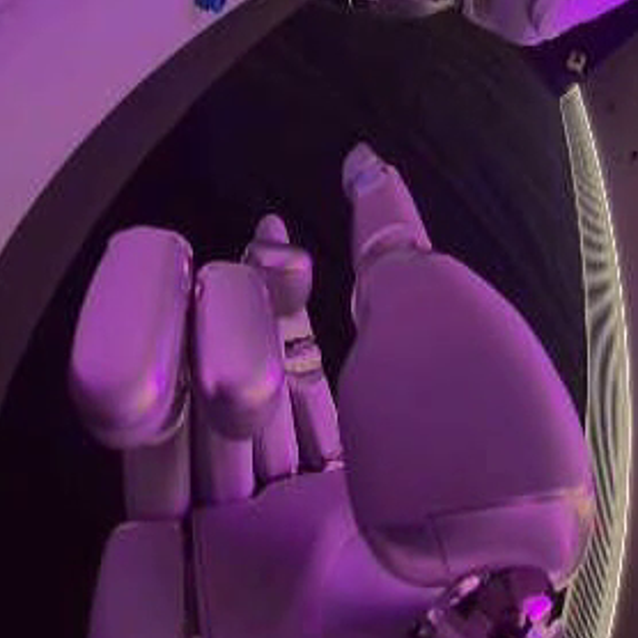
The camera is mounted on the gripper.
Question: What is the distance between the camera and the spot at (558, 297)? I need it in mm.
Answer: Approximately 1128 mm

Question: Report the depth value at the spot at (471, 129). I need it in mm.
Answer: Approximately 1083 mm

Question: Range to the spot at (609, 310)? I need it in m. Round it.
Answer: Approximately 1.14 m

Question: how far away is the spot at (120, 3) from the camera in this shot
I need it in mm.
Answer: Approximately 124 mm

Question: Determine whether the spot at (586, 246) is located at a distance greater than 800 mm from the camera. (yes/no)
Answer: Yes

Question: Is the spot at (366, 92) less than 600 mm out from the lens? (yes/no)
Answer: No

